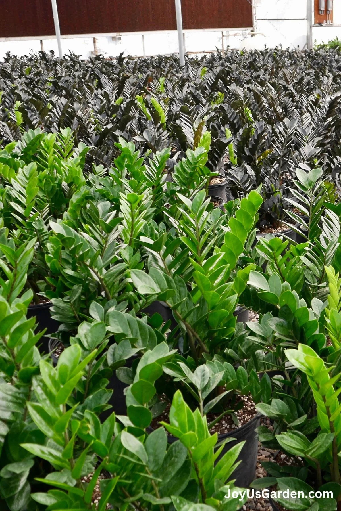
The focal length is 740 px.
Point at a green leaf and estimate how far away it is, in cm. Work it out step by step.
Pixel: (46, 454)
Endpoints: (20, 443), (69, 465)
Size in pixels = √((69 - 20)² + (465 - 443)²) = 54 px
Physical size ≈ 7.3 cm
Distance = focal length × physical size / size in pixels = 740 × 7.3 / 54 = 100.0 cm
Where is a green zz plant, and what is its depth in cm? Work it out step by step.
Pixel: (206, 276)
Endpoints: (191, 355), (251, 192)
Size in pixels = √((251 - 191)² + (355 - 192)²) = 174 px
Physical size ≈ 34.1 cm
Distance = focal length × physical size / size in pixels = 740 × 34.1 / 174 = 145.0 cm
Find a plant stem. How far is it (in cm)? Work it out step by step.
Pixel: (199, 480)
Endpoints: (190, 450), (204, 503)
Size in pixels = √((204 - 190)² + (503 - 450)²) = 55 px
Physical size ≈ 8.0 cm
Distance = focal length × physical size / size in pixels = 740 × 8.0 / 55 = 107.6 cm
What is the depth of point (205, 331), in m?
1.482
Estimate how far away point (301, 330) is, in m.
1.329
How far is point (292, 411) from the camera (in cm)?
127.6
